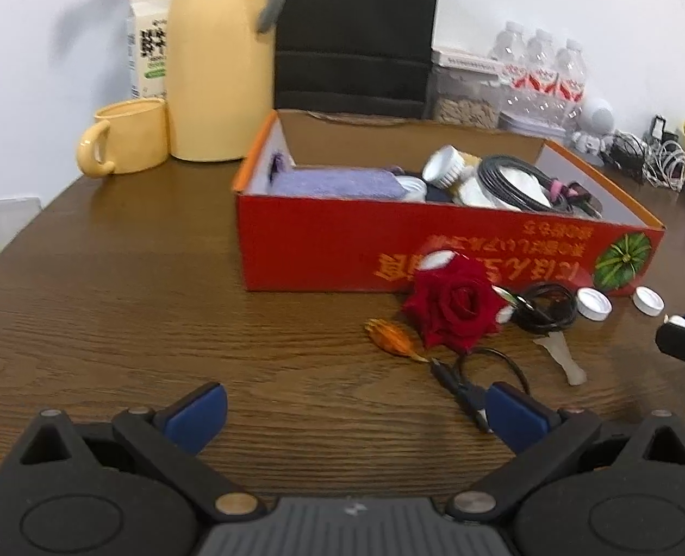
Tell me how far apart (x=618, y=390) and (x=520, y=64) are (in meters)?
0.615

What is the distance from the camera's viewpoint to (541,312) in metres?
0.243

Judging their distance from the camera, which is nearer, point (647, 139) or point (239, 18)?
point (239, 18)

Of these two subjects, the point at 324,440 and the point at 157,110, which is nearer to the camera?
the point at 324,440

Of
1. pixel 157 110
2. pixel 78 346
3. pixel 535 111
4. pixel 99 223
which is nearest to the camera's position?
pixel 78 346

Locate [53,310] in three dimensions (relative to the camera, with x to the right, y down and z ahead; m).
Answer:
(-0.211, 0.023, 0.241)

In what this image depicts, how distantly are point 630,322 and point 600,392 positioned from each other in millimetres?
99

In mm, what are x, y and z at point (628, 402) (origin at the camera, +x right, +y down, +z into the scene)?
(181, 79, 203)

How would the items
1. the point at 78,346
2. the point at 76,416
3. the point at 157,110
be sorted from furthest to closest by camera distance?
1. the point at 157,110
2. the point at 78,346
3. the point at 76,416

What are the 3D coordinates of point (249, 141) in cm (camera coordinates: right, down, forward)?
(-11.7, -17.0, 47.7)

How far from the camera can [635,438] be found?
2.72 inches

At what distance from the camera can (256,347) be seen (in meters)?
0.232

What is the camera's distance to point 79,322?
0.772 ft

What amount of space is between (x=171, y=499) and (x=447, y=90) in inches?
24.67

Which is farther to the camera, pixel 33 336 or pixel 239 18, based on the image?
pixel 239 18

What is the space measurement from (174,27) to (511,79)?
21.33 inches

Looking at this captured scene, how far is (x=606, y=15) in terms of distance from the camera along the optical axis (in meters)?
0.549

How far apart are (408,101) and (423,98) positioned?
2.4cm

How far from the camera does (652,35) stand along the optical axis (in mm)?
554

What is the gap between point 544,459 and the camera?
2.71 inches

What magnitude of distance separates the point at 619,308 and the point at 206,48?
49.5 cm

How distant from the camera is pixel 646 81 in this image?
0.618m

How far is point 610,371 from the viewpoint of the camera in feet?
0.738
